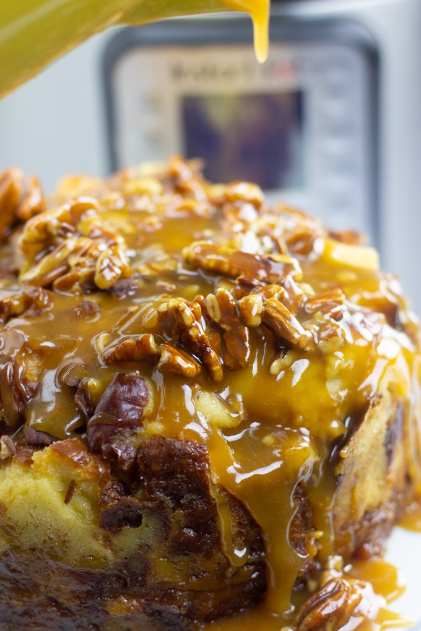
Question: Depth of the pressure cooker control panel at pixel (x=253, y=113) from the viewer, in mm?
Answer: Looks like 452 millimetres.

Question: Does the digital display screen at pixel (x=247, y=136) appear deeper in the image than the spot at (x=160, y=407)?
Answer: Yes

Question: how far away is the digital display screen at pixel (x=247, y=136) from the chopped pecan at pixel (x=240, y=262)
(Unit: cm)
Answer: Just about 17.5 centimetres.

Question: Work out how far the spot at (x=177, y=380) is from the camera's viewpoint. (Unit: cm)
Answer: Looks like 27.2 centimetres.

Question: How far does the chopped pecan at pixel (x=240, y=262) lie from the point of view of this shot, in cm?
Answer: Roughly 29.0 centimetres.

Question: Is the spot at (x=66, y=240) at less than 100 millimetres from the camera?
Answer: No

